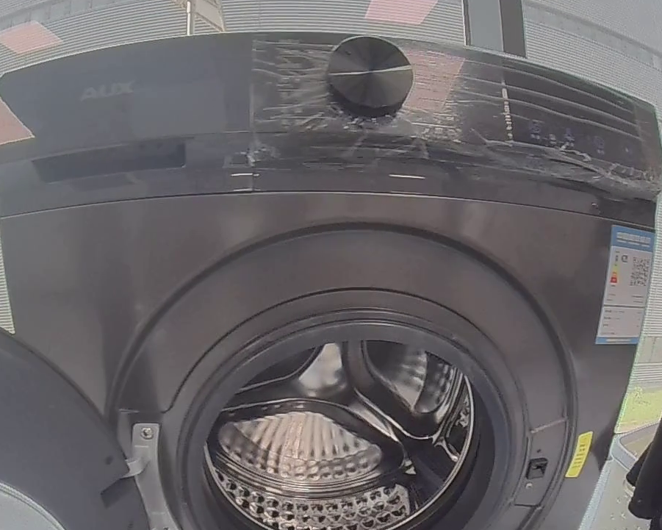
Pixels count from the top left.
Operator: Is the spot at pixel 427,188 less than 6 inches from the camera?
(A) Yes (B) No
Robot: B
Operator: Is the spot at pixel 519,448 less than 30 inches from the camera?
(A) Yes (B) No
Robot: A
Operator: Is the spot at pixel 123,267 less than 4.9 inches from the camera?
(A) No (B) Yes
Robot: A
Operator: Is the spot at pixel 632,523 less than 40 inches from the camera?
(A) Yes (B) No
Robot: A
